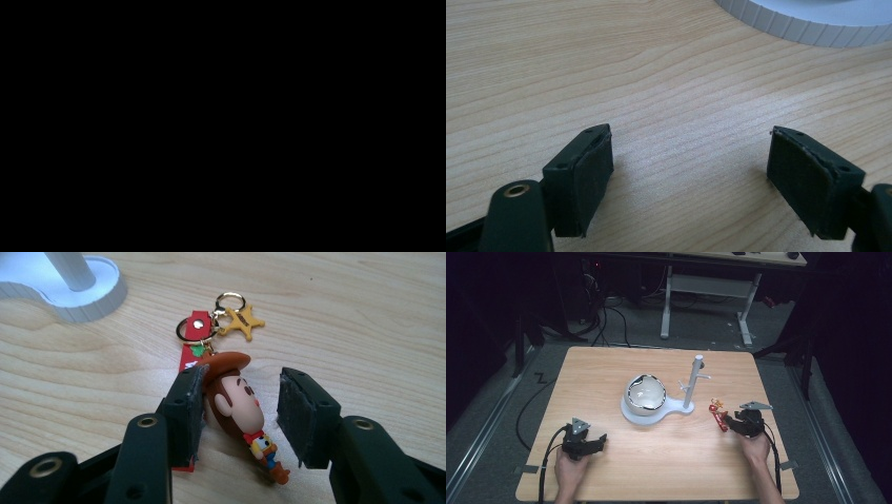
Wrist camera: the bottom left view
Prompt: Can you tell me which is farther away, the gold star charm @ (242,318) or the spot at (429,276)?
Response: The spot at (429,276)

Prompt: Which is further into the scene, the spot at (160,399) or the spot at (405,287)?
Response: The spot at (405,287)

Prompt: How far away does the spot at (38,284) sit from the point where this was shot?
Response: 173 mm

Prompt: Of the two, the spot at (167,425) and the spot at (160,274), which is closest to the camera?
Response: The spot at (167,425)

